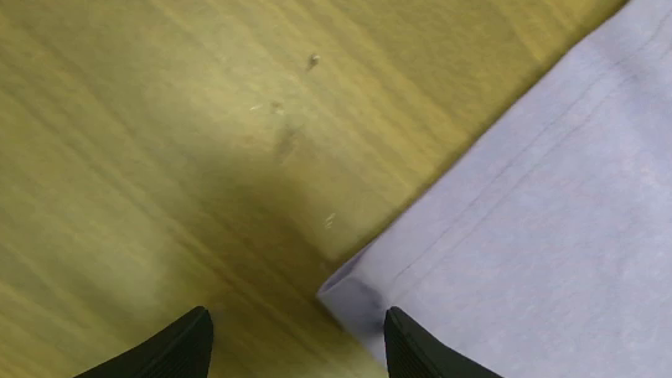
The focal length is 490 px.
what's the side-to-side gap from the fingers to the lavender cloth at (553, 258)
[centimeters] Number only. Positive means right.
8.5
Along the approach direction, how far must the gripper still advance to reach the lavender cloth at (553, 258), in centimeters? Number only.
2.2
